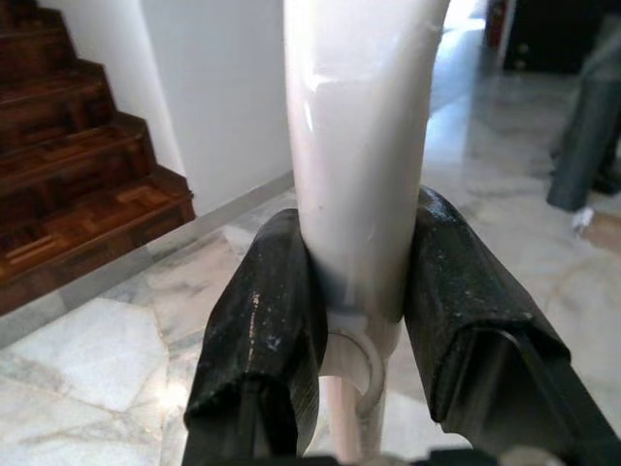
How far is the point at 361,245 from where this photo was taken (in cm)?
6.7

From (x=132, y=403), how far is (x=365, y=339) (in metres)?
0.976

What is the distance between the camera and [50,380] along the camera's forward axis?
93.7cm

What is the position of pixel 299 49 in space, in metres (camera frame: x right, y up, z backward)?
(-0.002, 0.028, -0.061)

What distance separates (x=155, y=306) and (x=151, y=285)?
99 millimetres

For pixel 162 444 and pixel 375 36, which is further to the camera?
pixel 162 444

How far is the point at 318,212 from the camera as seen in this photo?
67 millimetres

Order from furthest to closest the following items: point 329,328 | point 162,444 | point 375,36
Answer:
point 162,444
point 329,328
point 375,36

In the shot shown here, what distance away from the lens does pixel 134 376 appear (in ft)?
3.056

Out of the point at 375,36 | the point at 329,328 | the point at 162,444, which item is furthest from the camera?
the point at 162,444

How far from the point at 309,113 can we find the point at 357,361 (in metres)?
0.050

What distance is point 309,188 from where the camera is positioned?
0.067 m

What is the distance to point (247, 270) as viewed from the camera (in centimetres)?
6.8

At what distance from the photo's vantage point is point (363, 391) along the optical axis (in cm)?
8.6

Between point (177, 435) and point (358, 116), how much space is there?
0.929m

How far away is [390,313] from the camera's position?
0.077m

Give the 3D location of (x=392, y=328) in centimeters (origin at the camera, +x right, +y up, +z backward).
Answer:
(1.6, -2.0, -8.0)

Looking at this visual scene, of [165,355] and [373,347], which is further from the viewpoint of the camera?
[165,355]

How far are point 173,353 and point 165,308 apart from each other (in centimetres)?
17.5

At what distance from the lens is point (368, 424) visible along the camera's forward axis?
9.5 centimetres

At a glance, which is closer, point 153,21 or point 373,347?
point 373,347

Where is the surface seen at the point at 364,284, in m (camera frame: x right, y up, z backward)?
(0.009, -0.010, -0.072)
